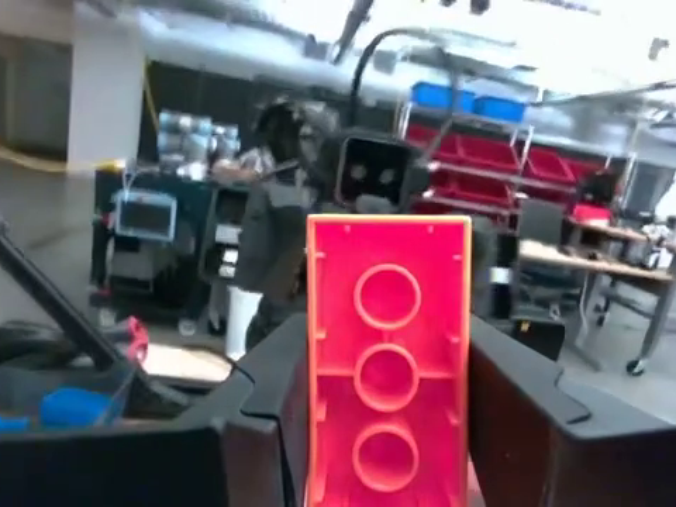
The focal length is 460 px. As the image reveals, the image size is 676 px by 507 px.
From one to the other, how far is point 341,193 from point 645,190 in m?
5.326

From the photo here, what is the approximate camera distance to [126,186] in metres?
2.371

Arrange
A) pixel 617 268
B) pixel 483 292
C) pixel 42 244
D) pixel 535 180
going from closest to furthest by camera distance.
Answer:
pixel 483 292, pixel 617 268, pixel 42 244, pixel 535 180

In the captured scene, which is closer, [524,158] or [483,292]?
[483,292]

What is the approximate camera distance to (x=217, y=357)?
690 millimetres

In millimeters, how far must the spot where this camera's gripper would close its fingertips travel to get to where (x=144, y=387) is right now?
479

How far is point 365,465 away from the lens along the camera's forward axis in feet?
0.301

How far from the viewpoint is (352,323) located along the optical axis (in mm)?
93

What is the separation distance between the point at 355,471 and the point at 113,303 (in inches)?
112.95

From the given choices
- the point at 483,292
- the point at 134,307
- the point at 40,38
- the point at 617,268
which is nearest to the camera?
the point at 483,292

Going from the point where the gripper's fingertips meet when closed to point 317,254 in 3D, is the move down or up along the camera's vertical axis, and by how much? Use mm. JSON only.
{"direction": "up", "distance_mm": 19}

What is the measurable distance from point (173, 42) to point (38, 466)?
5.157 meters

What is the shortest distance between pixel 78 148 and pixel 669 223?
5298mm

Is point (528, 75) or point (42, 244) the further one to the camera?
point (528, 75)

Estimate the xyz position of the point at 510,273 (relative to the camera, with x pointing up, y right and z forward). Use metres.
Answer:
(-0.013, 0.106, 0.278)

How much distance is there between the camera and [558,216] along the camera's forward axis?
377.1 centimetres

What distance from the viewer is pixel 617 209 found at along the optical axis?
391.5cm

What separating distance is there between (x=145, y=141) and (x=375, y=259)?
15.986 ft

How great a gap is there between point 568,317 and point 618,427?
424.9cm

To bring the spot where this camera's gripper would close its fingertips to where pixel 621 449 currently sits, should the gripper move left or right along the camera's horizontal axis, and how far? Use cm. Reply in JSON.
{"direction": "right", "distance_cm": 2.0}

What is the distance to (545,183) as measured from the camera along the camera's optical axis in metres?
4.006

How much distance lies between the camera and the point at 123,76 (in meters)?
4.537

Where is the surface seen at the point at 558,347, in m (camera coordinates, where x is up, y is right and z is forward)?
(-0.502, 1.181, 2.422)

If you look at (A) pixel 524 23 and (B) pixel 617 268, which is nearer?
(B) pixel 617 268

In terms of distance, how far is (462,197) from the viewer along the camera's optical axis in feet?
13.118

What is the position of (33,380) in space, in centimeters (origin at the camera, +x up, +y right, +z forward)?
(-13.5, -32.3, 47.9)

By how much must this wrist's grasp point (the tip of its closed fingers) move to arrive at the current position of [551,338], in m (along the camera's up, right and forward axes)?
(-0.433, 1.120, 2.288)
